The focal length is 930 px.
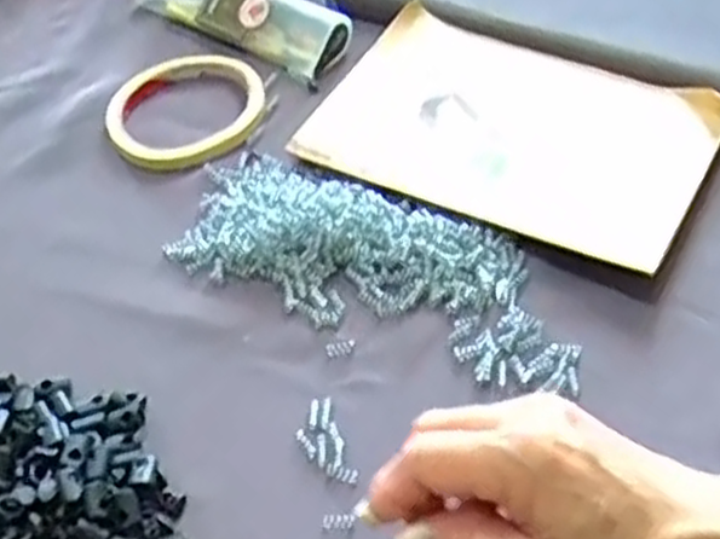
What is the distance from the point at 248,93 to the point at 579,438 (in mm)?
329

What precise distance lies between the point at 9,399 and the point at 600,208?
0.971ft

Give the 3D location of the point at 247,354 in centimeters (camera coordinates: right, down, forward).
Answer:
(-5.2, 3.9, 43.2)

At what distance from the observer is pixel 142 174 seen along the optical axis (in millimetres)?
523

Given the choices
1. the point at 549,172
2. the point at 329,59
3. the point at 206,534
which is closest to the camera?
the point at 206,534

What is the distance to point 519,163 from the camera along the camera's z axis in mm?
499

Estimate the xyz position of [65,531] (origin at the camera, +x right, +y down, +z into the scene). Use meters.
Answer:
(-0.114, 0.101, 0.364)

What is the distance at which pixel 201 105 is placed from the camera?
1.830ft

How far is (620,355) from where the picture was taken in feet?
1.386

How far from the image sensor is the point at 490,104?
0.530 m

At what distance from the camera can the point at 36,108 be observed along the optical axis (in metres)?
0.574

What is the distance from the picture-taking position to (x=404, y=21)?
56.5 centimetres

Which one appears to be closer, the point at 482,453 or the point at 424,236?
the point at 482,453

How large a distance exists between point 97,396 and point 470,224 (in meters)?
0.197

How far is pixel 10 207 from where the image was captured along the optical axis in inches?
20.16

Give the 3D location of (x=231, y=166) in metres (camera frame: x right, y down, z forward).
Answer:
(-0.072, -0.058, 0.518)

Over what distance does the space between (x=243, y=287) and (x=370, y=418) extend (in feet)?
0.335

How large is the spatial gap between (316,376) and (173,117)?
213mm

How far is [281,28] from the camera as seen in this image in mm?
598

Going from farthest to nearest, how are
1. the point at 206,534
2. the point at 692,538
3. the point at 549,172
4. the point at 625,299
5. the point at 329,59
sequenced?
the point at 329,59 → the point at 549,172 → the point at 625,299 → the point at 206,534 → the point at 692,538

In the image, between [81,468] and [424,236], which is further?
[424,236]

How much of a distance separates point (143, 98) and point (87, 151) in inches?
1.99

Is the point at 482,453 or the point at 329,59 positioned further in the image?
the point at 329,59
